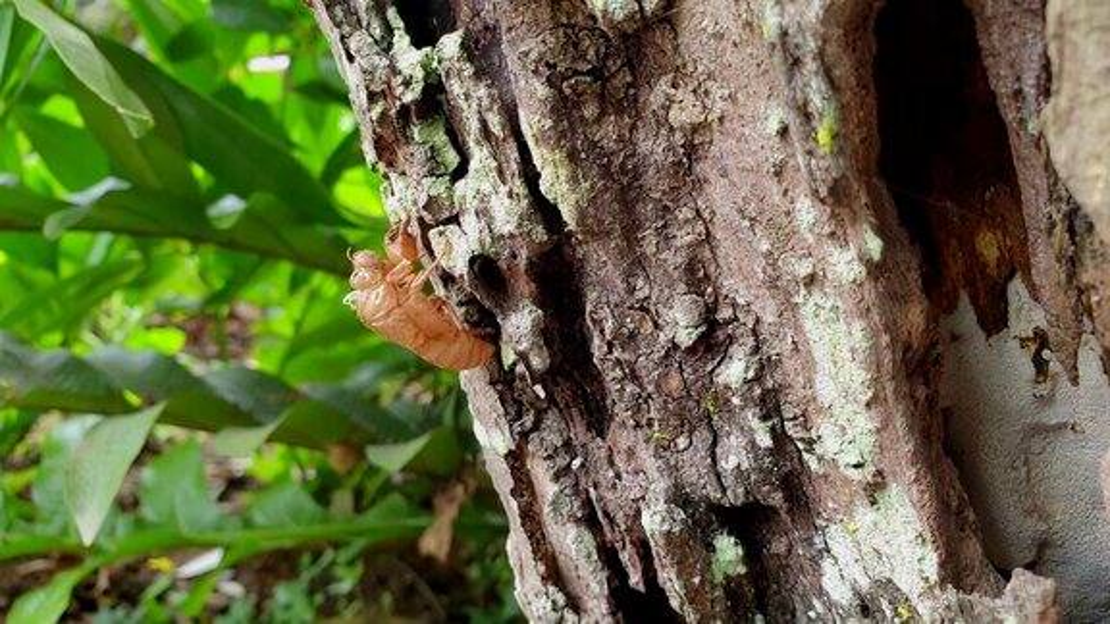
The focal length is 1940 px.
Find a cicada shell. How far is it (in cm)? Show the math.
Location: (411, 307)
Opposite edges: (355, 253), (476, 366)
Apparent size = sqrt((476 - 355)^2 + (366 - 253)^2) = 166 px
True size ≈ 2.8 cm
Depth = focal length * true size / apparent size = 1940 * 2.8 / 166 = 32.7 cm
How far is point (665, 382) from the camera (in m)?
0.32
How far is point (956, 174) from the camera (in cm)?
31.0
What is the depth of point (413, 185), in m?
0.32
